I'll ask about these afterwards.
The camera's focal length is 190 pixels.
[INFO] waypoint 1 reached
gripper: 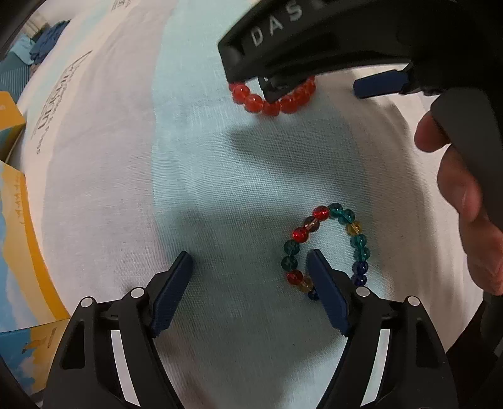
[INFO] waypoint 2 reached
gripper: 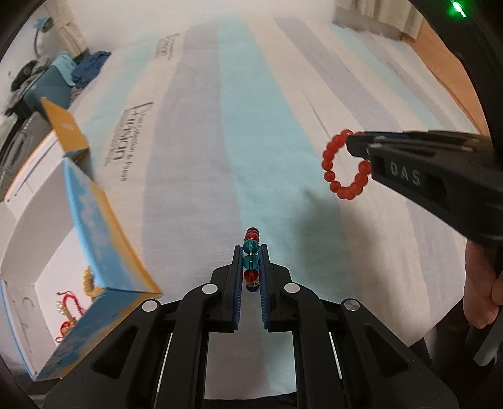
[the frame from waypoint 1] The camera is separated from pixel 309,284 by 109mm.
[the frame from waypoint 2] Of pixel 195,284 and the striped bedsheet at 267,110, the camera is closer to pixel 195,284.
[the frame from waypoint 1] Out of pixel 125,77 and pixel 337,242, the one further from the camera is pixel 125,77.
